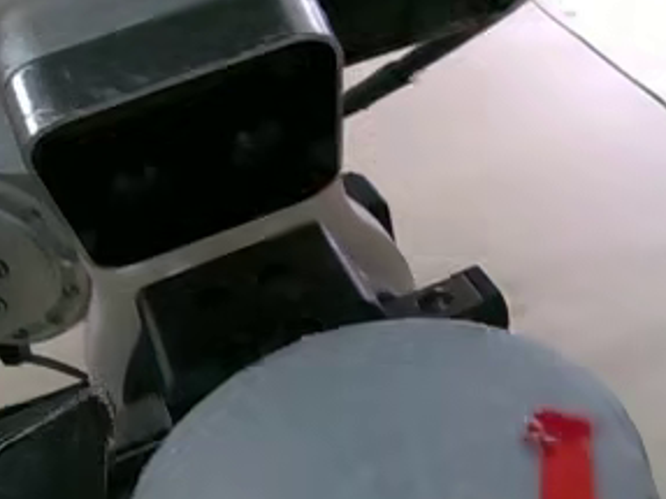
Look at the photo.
The real-world distance between point column 569, row 465 and point column 186, row 279 is approximately 81 millimeters.
The front-to-back separation from point column 569, row 465 back to point column 40, row 8 is 34 millimeters.
Between point column 258, row 398 and point column 186, row 279, the one more in the foreground is point column 258, row 398.
Comparing point column 595, row 56 and point column 29, row 490, the smaller distance from the camera belongs to point column 29, row 490.
Measured point to point, point column 595, row 56 and point column 29, row 490 are 532 millimeters apart.
From the lens, point column 483, row 405 is about 83 millimeters away.
distance from point column 483, row 405 to point column 258, row 398 is roughly 22 millimeters
